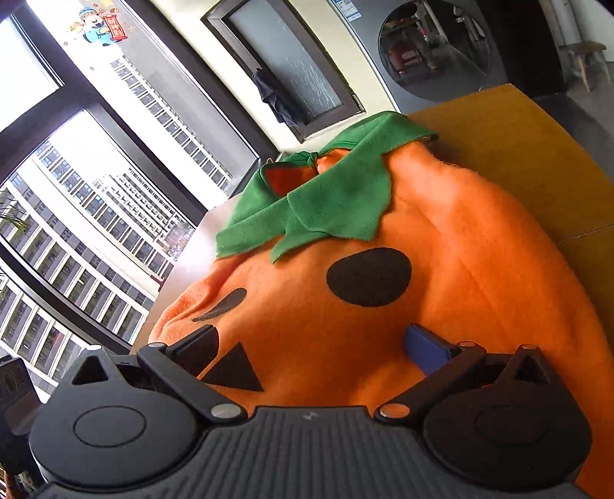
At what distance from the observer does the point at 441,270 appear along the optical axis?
156 millimetres

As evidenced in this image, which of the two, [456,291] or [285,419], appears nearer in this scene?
[285,419]

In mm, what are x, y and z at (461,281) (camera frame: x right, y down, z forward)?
(85, 10, 145)

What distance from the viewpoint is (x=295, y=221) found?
10.92 inches

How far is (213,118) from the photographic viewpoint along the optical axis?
1.61 m

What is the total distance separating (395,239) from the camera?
0.19 metres

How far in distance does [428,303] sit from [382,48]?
137.9cm

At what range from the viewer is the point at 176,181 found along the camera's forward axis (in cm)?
115.5

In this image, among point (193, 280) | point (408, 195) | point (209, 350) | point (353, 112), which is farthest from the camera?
point (353, 112)

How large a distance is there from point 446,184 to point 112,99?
143.9cm

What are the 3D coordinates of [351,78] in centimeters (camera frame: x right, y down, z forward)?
(21.6, -96.7, 127.7)

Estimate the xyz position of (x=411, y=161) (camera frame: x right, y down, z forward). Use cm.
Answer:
(8.7, -8.8, 22.6)

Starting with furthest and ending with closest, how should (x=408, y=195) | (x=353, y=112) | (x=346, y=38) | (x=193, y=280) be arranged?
(x=353, y=112), (x=346, y=38), (x=193, y=280), (x=408, y=195)

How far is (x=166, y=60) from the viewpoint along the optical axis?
1.30m

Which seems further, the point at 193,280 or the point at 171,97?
the point at 171,97

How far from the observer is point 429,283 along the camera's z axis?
0.519 ft

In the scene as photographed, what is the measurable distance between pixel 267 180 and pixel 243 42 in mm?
1451

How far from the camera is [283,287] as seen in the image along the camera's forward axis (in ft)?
0.66

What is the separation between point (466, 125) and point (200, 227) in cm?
51.1

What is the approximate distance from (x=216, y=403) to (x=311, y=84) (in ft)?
5.48

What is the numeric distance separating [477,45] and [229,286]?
1.48 m

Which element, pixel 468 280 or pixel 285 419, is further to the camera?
pixel 468 280

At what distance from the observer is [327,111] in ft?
4.88
